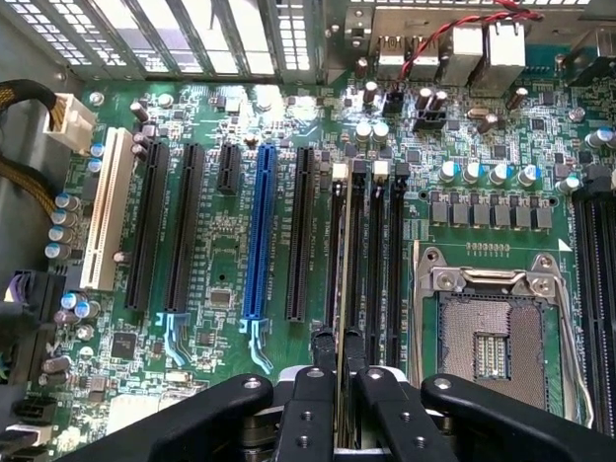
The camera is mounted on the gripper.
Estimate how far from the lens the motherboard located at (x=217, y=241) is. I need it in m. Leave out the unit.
0.206
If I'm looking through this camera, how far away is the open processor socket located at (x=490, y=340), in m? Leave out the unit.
0.186
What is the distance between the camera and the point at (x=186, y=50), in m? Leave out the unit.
0.203
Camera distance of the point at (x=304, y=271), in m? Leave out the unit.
0.196
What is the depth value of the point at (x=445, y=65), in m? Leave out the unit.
0.203
